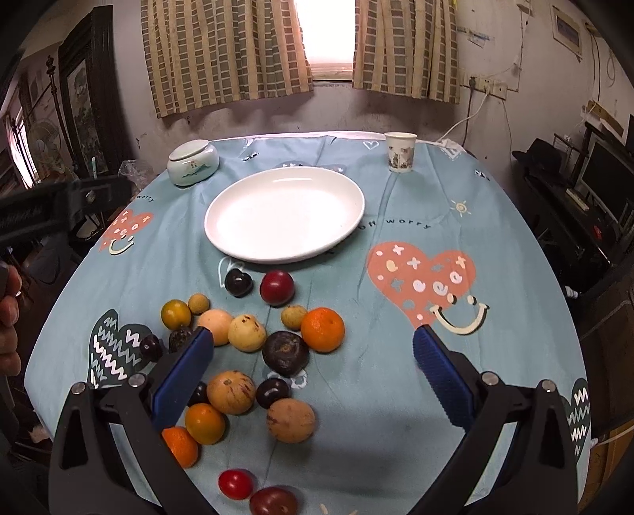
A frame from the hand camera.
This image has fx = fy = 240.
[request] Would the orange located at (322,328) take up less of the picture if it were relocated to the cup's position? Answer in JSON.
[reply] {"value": "yes"}
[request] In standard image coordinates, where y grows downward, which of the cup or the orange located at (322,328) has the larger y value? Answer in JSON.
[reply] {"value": "the orange"}
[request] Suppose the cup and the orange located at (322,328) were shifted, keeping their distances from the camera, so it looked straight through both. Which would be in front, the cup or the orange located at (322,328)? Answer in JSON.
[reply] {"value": "the orange"}
